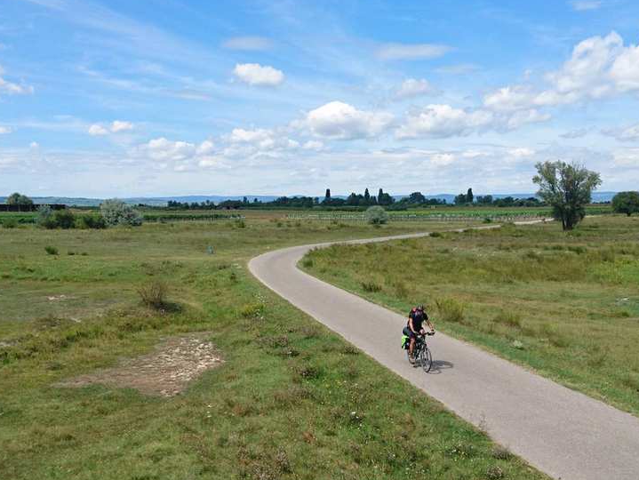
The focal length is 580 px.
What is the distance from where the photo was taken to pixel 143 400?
1479 centimetres

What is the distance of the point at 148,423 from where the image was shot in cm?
1266

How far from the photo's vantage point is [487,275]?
40.6 meters

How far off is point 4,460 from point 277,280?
21.7 m

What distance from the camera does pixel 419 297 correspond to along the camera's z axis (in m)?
28.7

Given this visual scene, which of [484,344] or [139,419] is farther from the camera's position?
[484,344]

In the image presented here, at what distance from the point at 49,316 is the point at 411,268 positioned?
26.3 meters

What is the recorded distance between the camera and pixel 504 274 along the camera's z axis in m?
41.3

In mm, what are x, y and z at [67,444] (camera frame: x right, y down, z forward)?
(-5174, 4201, 11779)

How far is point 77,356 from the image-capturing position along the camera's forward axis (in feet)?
62.3

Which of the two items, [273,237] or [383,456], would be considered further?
[273,237]

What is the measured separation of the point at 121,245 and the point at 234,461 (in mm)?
54585

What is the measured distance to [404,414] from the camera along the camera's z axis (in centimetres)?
1093

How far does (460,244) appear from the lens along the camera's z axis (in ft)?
217

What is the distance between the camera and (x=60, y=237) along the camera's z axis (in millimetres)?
69589

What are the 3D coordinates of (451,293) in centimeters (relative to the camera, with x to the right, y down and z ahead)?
(740, 303, 3254)

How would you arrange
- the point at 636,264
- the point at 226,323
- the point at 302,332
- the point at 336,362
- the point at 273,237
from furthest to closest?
the point at 273,237 → the point at 636,264 → the point at 226,323 → the point at 302,332 → the point at 336,362

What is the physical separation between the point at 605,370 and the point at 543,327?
6151mm

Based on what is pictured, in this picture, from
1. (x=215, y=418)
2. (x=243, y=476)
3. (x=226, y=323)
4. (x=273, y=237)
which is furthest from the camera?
(x=273, y=237)

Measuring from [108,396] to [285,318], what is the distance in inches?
301

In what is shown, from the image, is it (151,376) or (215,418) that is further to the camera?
(151,376)

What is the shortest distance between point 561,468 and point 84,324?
19.7 meters

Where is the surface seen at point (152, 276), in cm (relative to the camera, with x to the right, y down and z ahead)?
(-1138, 246, 3929)
